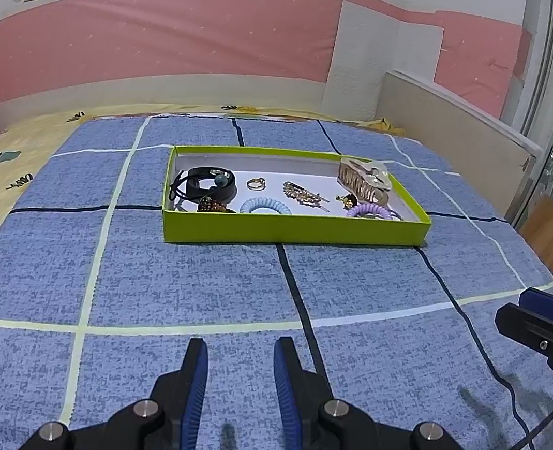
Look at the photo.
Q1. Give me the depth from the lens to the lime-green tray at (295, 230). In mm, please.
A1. roughly 286 mm

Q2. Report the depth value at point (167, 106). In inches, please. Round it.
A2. roughly 54 in

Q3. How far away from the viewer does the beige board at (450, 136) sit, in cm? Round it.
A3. roughly 109 cm

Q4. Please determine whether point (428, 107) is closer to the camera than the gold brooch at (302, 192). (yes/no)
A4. no

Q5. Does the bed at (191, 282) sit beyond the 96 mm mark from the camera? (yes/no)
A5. yes

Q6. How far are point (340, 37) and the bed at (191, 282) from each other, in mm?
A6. roughly 1518 mm

